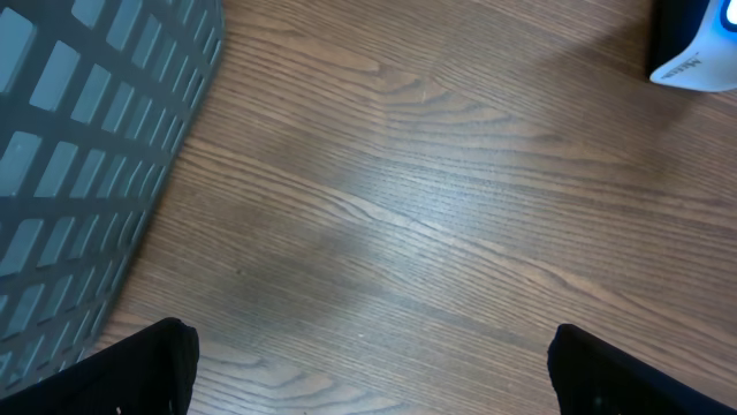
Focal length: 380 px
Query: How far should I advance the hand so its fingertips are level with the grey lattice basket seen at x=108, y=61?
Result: Approximately 4.2 inches.
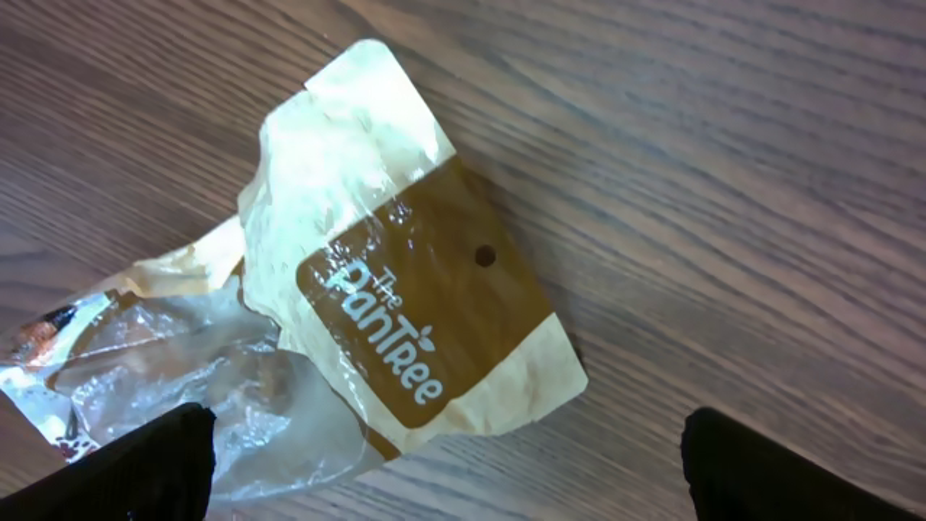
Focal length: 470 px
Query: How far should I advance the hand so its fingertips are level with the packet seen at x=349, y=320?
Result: Approximately 2.2 inches.
